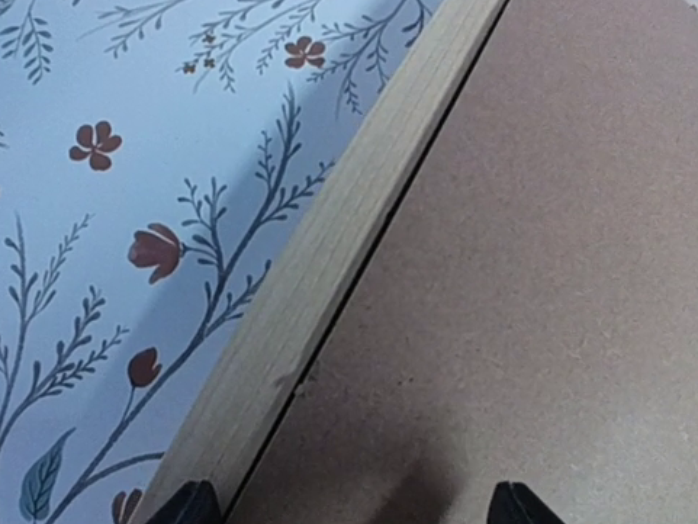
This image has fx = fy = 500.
Give me the range from the camera to point 547,317. Give it in cm. Roughly is fine. Answer: 13
Give me the range from the camera to point 588,54. Give it in cm. Roughly is fine. Answer: 16
Give me the range from the camera to point 676,417. Give it in cm. Roughly is fine. Answer: 14
Give me the range from the camera to point 305,341. Give it in cm. Roughly is fine. Answer: 11
Give me the range from the camera to point 351,401. Give it in cm. Roughly is fine. Answer: 12
Give me the range from the camera to point 18,144. Give it in cm. Roughly is fine. Answer: 13
